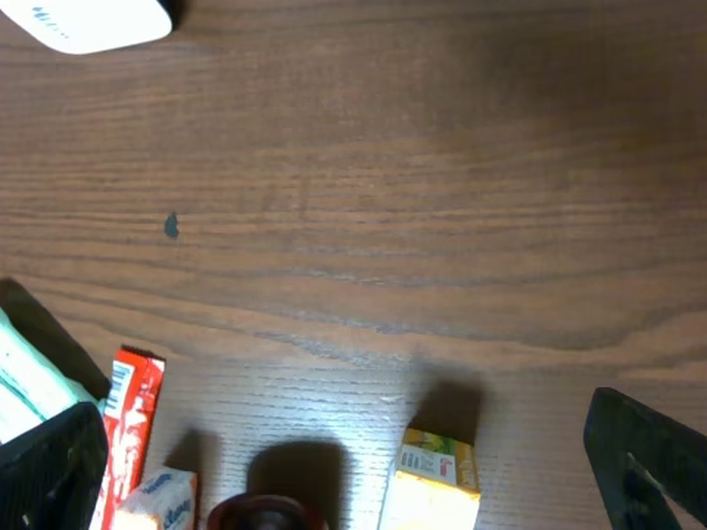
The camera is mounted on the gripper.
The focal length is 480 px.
What is the vector from the point where the gripper's fingertips close together to the package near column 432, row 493? Camera axes: x right, y down, z forward. Unit: centimeters.
=> (4.3, 6.6, 11.4)
Please determine the vector pointing from the gripper's fingertips to the red snack packet, with components in centimeters along the camera axes (x right, y down, z forward).
=> (-12.3, 3.1, 20.4)
